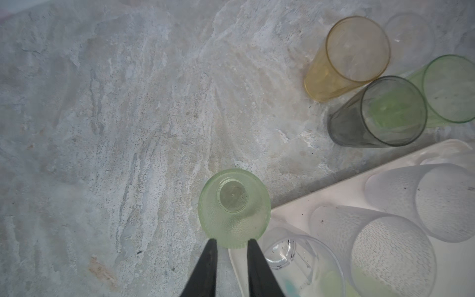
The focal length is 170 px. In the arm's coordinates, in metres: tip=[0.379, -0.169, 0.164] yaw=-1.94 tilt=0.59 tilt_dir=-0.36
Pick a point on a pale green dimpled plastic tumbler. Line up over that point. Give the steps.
Pale green dimpled plastic tumbler: at (234, 208)
Spot straight below the gripper: (233, 216)
Offset right in the image ~ 0.002 m
Offset up in the image ~ 0.007 m
Image right, in the arm's axes = (cos(yaw), sin(yaw)) = (cos(-1.94), sin(-1.94)) = (-0.361, -0.933)
Image up, in the arm's axes = (-sin(yaw), cos(yaw)) = (0.933, -0.361)
Move = offset right * image right + offset up * image up = 0.002 * (-0.361, -0.933) + 0.007 * (0.933, -0.361) = (0.006, -0.004) m
Goal = tip + move = (0.379, -0.169) + (0.006, -0.004) = (0.385, -0.173) m
Length of the move = sqrt(0.006**2 + (-0.004)**2) = 0.007 m
Lined up before moving (within 0.02 m)? 0.007 < 0.02, so yes
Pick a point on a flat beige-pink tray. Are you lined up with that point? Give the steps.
Flat beige-pink tray: at (296, 205)
Spot straight below the gripper: (233, 216)
Offset right in the image ~ 0.092 m
Offset up in the image ~ -0.004 m
Image right, in the arm's axes = (cos(yaw), sin(yaw)) = (cos(-1.94), sin(-1.94)) = (-0.361, -0.933)
Image up, in the arm's axes = (-sin(yaw), cos(yaw)) = (0.933, -0.361)
Move = offset right * image right + offset up * image up = 0.092 * (-0.361, -0.933) + (-0.004) * (0.933, -0.361) = (-0.037, -0.084) m
Goal = tip + move = (0.379, -0.169) + (-0.037, -0.084) = (0.342, -0.253) m
Length of the move = sqrt((-0.037)**2 + (-0.084)**2) = 0.092 m
Lined up (within 0.02 m)? 0.092 >= 0.02, so no
